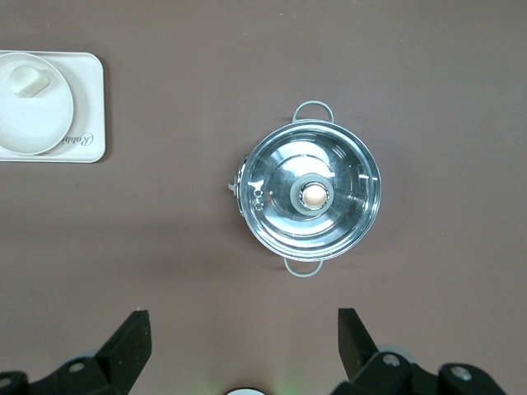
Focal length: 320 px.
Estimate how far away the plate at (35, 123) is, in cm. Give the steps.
True size ≈ 19.6 cm
Edges: (37, 56), (37, 154)
Apparent size = 154 - 56 = 98 px
Distance from the camera = focal length · true size / apparent size = 320 · 19.6 / 98 = 64.0 cm
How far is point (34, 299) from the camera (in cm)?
69.4
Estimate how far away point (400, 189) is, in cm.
67.4
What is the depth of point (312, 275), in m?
0.661
